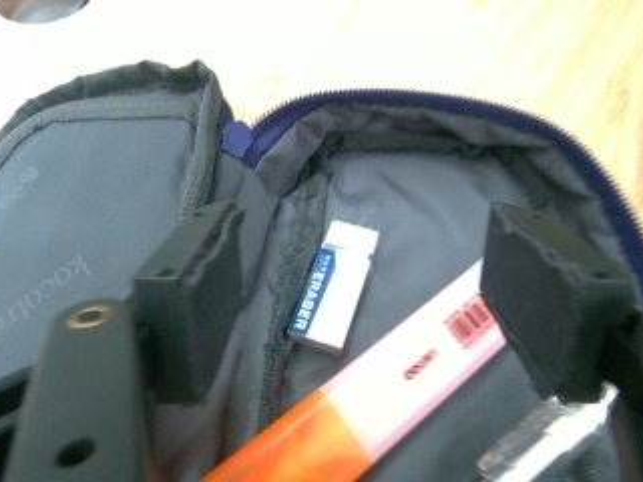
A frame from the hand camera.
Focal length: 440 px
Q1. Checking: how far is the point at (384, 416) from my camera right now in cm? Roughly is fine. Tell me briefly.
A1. The point at (384, 416) sits about 12 centimetres away.

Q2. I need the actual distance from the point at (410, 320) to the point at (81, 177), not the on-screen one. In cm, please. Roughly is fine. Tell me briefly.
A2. 12 centimetres or so.

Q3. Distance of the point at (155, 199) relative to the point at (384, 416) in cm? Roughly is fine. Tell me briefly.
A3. The distance is about 9 centimetres.

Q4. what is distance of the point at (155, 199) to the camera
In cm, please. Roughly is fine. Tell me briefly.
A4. Roughly 13 centimetres.

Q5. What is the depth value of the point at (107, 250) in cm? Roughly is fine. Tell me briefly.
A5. Looks like 13 centimetres.

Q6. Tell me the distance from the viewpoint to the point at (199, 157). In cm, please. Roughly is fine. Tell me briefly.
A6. 13 centimetres or so.

